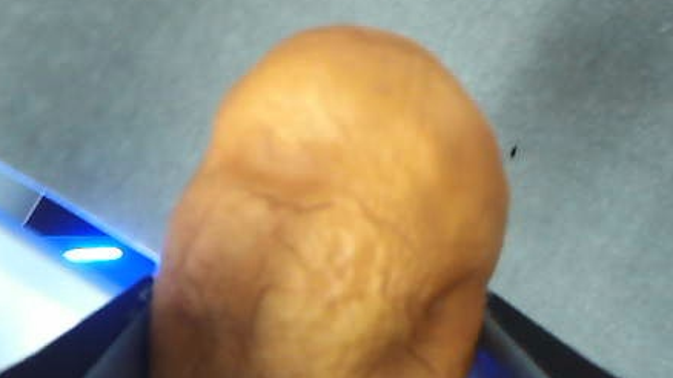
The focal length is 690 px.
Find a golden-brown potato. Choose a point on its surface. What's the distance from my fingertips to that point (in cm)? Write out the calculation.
Where the fingertips would meet: at (317, 292), depth ≈ 13.4 cm
Golden-brown potato: at (328, 255), depth ≈ 9.0 cm
Ahead = object depth − fingertip depth = 9.0 − 13.4 = -4.4 cm
Right of the fingertips ≈ 0.1 cm
Down from the fingertips ≈ -1.3 cm
Straight-line distance = √(ahead² + right² + down²) = √((-4.4)² + 0.1² + (-1.3)²) = 4.6 cm
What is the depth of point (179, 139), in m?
0.344
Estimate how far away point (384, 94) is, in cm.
9.9
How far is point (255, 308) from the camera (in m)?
0.092
